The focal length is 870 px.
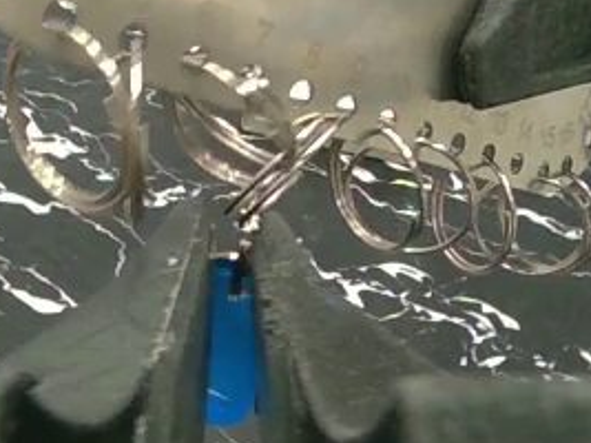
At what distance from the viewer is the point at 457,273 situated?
1.628 ft

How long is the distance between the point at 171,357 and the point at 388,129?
0.065 metres

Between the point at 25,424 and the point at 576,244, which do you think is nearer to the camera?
the point at 25,424

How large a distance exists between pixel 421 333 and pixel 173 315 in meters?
0.365

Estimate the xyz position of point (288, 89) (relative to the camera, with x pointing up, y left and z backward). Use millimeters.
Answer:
(19, 1, -124)

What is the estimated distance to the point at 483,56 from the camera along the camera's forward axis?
14.3cm

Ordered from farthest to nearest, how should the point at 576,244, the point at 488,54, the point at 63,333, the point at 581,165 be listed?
the point at 576,244 → the point at 581,165 → the point at 488,54 → the point at 63,333

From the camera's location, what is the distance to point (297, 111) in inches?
4.98

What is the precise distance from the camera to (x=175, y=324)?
97 millimetres

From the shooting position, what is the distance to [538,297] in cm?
49.5

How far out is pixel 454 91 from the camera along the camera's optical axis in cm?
14.9

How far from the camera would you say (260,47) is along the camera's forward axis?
0.119m

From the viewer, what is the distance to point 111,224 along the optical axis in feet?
1.527

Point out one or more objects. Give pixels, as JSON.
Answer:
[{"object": "key", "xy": [233, 337]}]

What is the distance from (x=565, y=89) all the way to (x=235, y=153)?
0.076 meters

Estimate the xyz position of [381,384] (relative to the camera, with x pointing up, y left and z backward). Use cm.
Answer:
(-1.4, -0.7, -7.9)

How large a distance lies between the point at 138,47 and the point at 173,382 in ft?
0.140

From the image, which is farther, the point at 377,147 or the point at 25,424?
the point at 377,147
